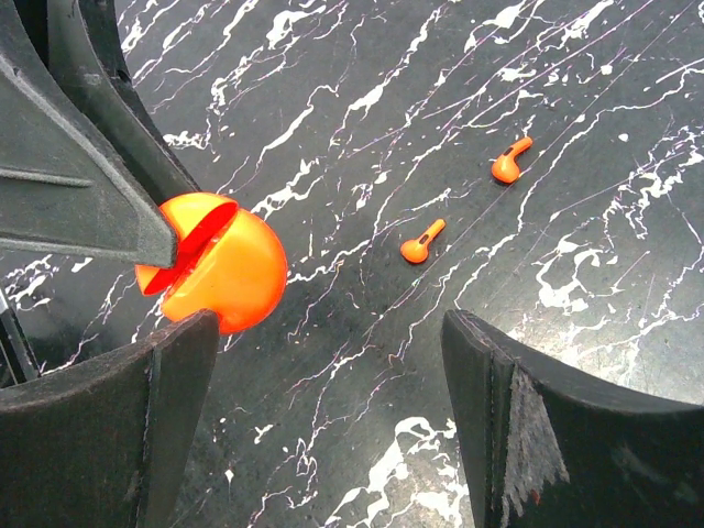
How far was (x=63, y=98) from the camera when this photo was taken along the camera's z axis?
5.32 inches

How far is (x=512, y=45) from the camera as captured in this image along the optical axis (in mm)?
291

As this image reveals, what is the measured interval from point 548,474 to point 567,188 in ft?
0.711

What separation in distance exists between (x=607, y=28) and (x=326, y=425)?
1.000ft

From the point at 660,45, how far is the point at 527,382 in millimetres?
278

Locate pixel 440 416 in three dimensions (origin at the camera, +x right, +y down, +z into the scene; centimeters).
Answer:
(4.9, 8.3, 24.1)

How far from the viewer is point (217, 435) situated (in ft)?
0.936

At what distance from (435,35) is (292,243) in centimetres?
18.5

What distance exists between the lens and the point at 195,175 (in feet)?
1.181

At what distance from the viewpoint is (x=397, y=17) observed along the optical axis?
33.3 cm

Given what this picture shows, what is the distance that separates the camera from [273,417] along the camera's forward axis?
0.275 meters

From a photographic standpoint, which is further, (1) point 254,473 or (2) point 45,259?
(2) point 45,259

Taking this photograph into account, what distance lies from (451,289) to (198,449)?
0.645ft

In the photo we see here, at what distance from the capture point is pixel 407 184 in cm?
28.9

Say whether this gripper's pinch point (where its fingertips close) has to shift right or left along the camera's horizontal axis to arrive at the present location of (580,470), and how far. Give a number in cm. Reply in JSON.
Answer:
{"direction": "right", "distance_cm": 4.2}

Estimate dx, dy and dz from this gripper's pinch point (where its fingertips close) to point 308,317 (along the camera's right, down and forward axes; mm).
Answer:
(-21, 16, 137)

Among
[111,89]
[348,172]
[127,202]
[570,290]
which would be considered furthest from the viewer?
[348,172]

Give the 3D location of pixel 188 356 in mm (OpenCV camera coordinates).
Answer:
(-46, 25, 120)

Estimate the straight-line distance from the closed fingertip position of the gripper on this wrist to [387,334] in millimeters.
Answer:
121

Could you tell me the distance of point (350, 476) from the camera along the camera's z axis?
248mm

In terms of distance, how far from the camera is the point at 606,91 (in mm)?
260

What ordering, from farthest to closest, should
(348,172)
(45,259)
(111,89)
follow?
1. (45,259)
2. (348,172)
3. (111,89)

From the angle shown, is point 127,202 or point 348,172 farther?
point 348,172

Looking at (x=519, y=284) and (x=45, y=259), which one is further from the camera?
(x=45, y=259)

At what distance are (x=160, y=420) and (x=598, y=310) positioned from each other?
21.8 cm

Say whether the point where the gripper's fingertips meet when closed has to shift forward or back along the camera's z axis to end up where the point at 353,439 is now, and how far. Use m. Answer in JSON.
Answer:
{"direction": "forward", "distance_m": 0.104}

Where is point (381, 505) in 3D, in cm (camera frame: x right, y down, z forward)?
(1.6, 13.1, 23.8)
